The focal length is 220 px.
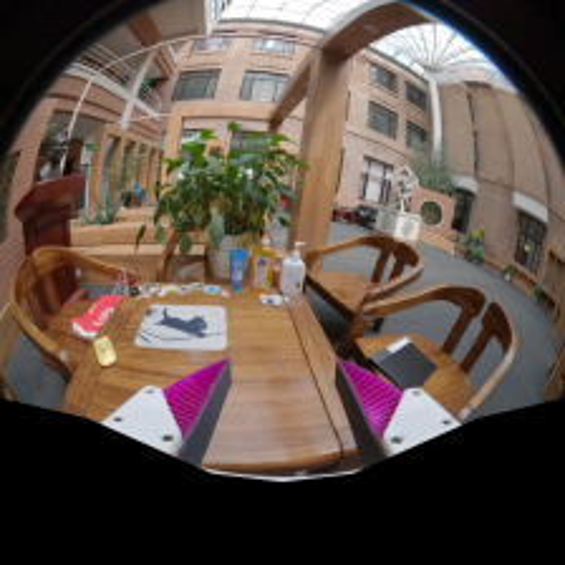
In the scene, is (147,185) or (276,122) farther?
(147,185)

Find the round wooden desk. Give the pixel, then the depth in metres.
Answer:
(266, 366), 0.492 metres

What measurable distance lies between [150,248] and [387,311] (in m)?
1.928

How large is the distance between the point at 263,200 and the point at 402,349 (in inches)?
36.53

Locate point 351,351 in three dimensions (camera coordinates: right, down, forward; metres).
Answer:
(0.307, 0.312, 0.918)

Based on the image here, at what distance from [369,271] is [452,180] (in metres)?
6.493

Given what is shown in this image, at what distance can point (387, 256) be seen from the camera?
4.939ft

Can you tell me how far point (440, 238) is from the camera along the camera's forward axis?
601.5cm

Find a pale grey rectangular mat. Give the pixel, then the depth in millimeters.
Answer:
[182, 329], 560 millimeters

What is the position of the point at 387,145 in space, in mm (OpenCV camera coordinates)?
(3720, -4879, 6075)

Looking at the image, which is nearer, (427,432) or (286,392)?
(427,432)

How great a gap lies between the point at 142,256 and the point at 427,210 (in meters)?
8.150

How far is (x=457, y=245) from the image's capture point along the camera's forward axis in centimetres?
602.1

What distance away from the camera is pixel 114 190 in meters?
4.199

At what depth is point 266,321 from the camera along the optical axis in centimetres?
66.2

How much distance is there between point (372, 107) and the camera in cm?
533.3

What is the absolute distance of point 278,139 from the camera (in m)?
0.951

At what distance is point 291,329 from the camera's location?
64.1 cm

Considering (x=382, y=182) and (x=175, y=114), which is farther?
(x=382, y=182)
